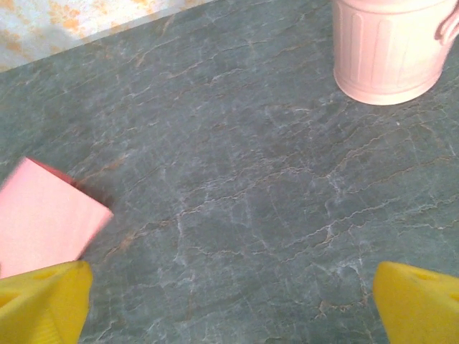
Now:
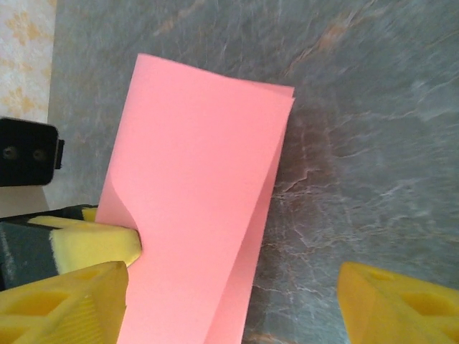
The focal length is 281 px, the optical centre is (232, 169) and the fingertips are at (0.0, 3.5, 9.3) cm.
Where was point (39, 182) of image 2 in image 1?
out of view
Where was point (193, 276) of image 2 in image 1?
out of view
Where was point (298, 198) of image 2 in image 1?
[105, 342]
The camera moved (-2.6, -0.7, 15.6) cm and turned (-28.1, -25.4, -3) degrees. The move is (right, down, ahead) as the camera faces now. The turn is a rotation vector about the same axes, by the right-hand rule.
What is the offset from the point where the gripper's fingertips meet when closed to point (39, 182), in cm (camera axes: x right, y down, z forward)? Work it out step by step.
In image 1: out of view, so can't triangulate
Depth by eye ≈ 18.8 cm
Right of the camera ≈ -13.1 cm
Down from the camera ≈ 0.9 cm
Offset = (right, down, depth) − fingertips = (-13.1, 0.9, 18.8) − (0.0, 3.5, 9.3) = (-13.1, -2.6, 9.5) cm
Between the fingers? no
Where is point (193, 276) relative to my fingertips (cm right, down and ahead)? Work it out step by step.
In image 1: out of view, so can't triangulate
Depth by eye ≈ 14.1 cm
Right of the camera = (x − centre x) × depth / focal length = (193 − 232) × 14.1 / 281 = -2.0 cm
Down from the camera = (y − centre y) × depth / focal length = (276 − 169) × 14.1 / 281 = 5.4 cm
Offset = (right, down, depth) − fingertips = (-2.0, 5.4, 14.1) − (0.0, 3.5, 9.3) = (-2.0, 1.9, 4.8) cm
Between the fingers? no
